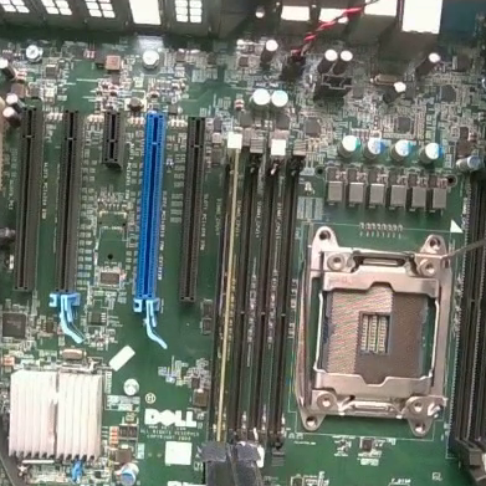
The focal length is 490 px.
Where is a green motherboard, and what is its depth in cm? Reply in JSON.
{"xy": [291, 165], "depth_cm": 23.6}
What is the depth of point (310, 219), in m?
0.248
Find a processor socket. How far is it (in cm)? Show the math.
Location: (374, 317)
Opposite edges: (369, 416), (378, 251)
Size in the image = √((378 - 369)² + (416 - 251)²) = 165 px
True size ≈ 8.3 cm
Distance = focal length · true size / size in the image = 490 · 8.3 / 165 = 24.6 cm
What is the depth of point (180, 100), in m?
0.246
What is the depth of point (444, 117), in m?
0.246
